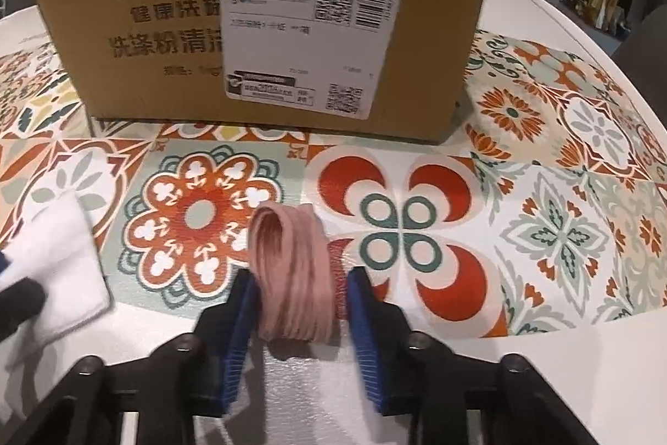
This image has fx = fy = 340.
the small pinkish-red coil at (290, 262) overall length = 4.6 centimetres
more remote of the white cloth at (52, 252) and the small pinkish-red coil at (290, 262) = the white cloth
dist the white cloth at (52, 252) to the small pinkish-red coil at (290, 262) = 12.7 centimetres
